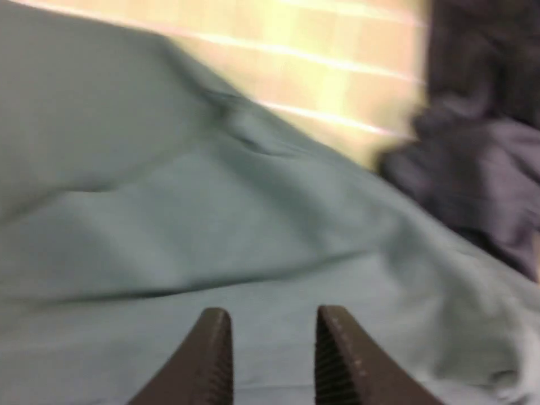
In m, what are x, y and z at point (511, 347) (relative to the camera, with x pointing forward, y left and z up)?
(0.317, -0.148, -0.089)

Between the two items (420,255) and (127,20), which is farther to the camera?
(127,20)

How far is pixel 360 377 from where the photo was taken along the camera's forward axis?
8.3 cm

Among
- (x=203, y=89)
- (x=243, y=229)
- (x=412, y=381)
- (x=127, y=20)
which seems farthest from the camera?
(x=127, y=20)

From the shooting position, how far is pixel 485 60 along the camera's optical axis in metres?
0.338

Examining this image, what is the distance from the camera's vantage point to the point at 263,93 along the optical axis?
38.9cm

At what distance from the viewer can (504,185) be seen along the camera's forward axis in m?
0.304

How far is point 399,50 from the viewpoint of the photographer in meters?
0.371

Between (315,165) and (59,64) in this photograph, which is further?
(59,64)

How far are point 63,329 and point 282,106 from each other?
221 millimetres

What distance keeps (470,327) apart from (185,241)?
191 millimetres

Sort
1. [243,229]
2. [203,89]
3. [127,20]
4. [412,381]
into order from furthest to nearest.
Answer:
1. [127,20]
2. [203,89]
3. [243,229]
4. [412,381]

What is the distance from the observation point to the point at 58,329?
34.1 centimetres

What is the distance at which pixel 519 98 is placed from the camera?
0.312 m

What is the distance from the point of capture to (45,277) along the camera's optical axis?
13.74 inches

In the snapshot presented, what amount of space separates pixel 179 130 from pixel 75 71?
0.129 meters

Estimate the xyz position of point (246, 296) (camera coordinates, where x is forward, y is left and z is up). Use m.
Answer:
(0.326, 0.015, -0.061)

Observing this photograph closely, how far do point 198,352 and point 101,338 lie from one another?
0.266 meters

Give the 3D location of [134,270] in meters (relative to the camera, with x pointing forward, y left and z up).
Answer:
(0.339, 0.091, -0.046)

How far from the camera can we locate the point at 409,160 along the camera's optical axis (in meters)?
0.348

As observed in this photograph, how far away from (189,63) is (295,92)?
0.087 metres
